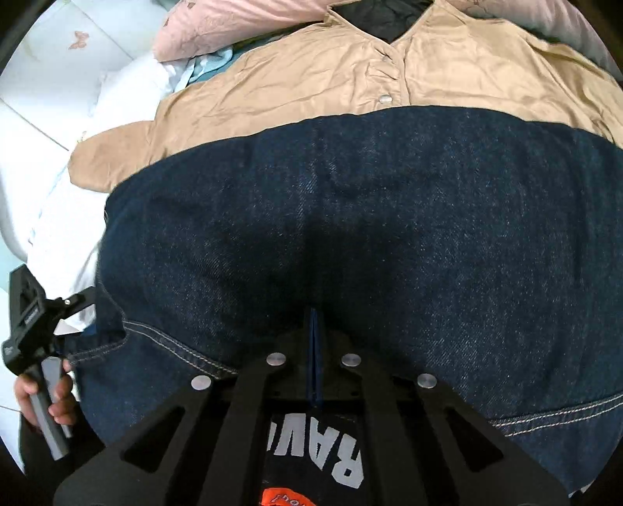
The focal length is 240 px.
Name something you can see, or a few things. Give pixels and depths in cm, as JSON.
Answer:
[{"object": "tan shirt", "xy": [448, 70], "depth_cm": 17.0}]

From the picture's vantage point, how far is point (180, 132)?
0.892ft

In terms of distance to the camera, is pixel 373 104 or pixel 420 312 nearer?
pixel 420 312

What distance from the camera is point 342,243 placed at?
0.360 feet

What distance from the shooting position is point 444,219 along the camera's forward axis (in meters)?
0.10

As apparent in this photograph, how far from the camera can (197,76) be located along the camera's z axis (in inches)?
13.58

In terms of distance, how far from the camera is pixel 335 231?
0.11 m

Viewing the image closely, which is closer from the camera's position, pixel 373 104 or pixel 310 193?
pixel 310 193

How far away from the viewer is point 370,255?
0.10 m

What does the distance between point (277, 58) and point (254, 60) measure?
5.2cm

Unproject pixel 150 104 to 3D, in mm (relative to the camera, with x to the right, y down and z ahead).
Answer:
(-329, -305, 335)

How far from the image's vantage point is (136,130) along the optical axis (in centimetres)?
32.1

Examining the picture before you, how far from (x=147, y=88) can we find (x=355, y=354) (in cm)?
59.7

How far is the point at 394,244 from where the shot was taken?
10.3cm

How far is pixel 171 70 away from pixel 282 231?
0.52m

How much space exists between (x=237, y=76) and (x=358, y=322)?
37.9 cm

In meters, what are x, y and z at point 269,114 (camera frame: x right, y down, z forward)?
(-0.045, -0.152, 0.227)

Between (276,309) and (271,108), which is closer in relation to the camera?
(276,309)
